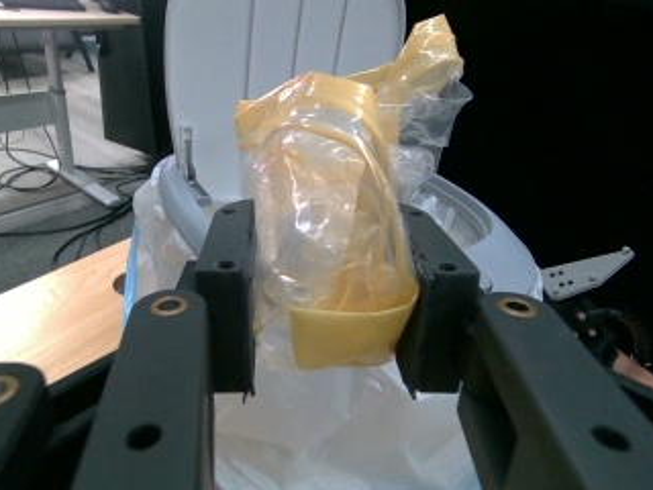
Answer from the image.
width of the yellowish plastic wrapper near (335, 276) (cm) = 3.0
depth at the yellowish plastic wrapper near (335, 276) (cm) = 9.0
